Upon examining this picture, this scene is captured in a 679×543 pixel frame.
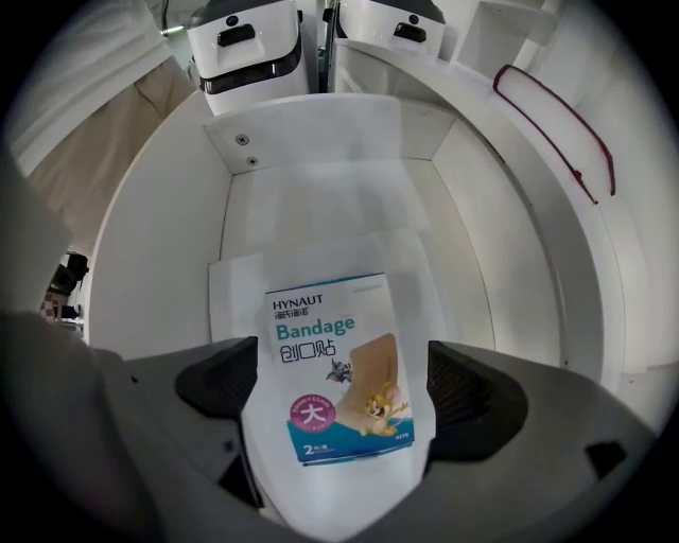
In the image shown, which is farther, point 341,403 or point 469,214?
point 469,214

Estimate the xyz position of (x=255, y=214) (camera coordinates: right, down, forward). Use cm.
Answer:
(-9.4, -5.9, 16.4)

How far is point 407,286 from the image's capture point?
128mm

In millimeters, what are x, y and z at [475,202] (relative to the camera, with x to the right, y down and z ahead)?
(156, -74, 143)

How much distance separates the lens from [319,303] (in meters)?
0.11

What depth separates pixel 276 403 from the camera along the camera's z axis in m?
0.10

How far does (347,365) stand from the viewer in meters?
0.10

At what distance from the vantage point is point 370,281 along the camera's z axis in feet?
0.37

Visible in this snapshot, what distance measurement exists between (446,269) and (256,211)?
0.22 m

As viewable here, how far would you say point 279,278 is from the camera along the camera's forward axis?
0.430 ft

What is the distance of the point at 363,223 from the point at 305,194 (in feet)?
0.24

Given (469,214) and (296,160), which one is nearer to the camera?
(469,214)

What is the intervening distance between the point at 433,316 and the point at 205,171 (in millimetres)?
263

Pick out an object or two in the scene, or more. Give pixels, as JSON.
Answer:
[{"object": "open drawer", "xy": [160, 244]}]

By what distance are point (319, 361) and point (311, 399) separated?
0.03 meters

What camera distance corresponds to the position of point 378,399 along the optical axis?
0.09 m

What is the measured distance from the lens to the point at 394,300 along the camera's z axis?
0.12m
